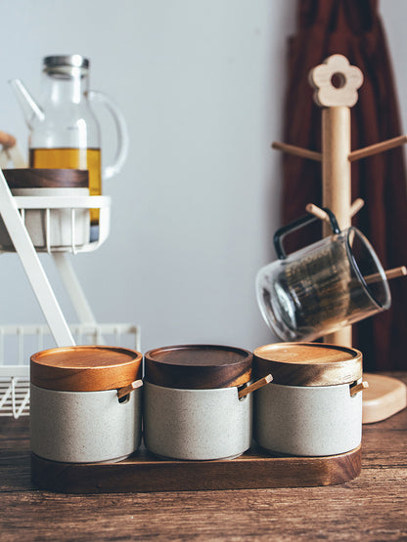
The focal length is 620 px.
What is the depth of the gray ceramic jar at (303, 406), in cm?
72.5
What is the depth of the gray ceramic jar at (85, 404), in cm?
69.3
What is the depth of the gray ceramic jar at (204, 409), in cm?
70.4
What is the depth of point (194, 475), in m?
0.71
